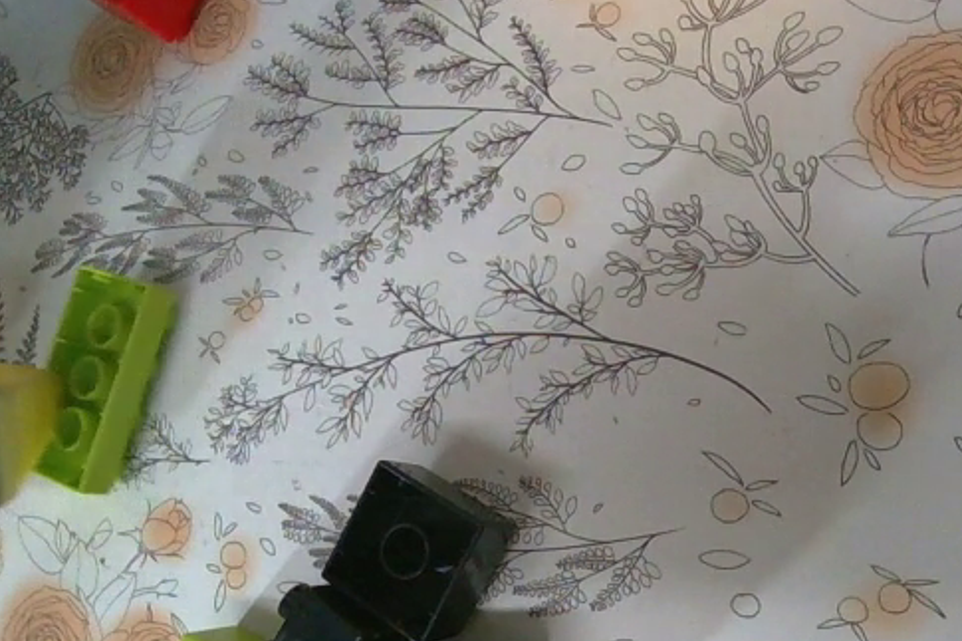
Question: Please, the length of the small green brick at pixel 114,324?
A. 31 mm
B. 63 mm
Answer: B. 63 mm

Question: The small green brick at pixel 114,324 — how wide is it in reality?
Answer: 30 mm

